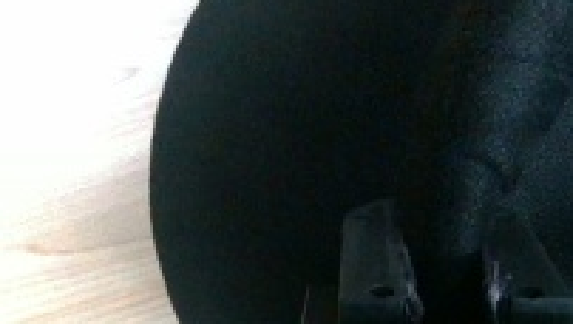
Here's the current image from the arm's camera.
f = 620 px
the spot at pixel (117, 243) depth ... 0.241 m
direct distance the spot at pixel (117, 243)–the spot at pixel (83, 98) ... 0.055 m
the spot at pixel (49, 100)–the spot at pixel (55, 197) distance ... 0.035 m
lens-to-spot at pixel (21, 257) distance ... 0.235 m
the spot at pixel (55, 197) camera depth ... 0.240 m
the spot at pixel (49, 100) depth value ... 0.243 m
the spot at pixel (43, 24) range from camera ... 0.245 m
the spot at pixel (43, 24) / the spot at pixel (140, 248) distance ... 0.089 m
